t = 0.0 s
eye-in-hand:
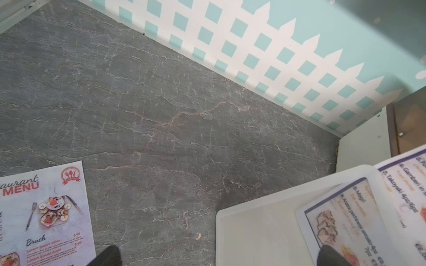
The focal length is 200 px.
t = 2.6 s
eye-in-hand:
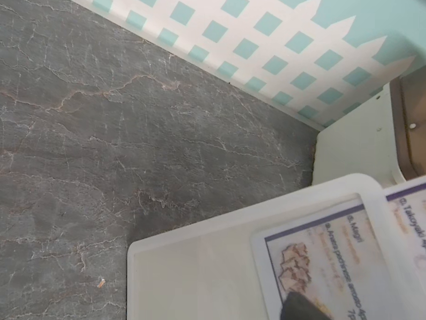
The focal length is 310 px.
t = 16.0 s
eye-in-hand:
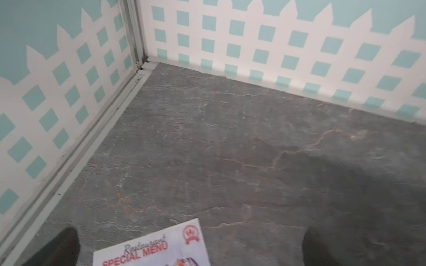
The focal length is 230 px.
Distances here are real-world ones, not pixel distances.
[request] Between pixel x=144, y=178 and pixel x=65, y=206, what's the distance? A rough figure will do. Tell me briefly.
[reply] They're about 12 cm apart.
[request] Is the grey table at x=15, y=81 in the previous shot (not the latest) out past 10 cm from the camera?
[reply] Yes
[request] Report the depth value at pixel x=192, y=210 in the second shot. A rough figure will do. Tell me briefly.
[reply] Pixel x=192, y=210 in the second shot sits about 39 cm away.
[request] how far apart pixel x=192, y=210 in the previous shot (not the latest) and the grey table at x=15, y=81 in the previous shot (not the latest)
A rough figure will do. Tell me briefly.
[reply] Looks like 25 cm.
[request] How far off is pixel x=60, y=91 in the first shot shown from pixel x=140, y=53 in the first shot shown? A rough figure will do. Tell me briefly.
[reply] I'd say 16 cm.
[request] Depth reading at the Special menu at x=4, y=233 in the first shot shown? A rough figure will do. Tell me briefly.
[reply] Around 22 cm.
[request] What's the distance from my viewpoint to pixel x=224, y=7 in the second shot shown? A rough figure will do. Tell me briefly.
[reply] 48 cm, roughly.
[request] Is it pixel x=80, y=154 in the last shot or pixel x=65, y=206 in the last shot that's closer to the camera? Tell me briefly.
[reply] Pixel x=65, y=206 in the last shot is nearer.
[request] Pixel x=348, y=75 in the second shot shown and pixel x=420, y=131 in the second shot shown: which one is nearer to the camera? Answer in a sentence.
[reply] The nearer one is pixel x=420, y=131 in the second shot shown.
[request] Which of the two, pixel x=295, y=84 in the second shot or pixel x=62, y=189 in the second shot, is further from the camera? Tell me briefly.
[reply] My answer is pixel x=295, y=84 in the second shot.
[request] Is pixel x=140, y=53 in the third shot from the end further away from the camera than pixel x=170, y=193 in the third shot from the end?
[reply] Yes
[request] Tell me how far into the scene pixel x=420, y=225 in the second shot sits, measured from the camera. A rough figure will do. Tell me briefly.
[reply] That's 19 cm.
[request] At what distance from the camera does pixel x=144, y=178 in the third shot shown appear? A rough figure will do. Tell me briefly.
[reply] About 35 cm.
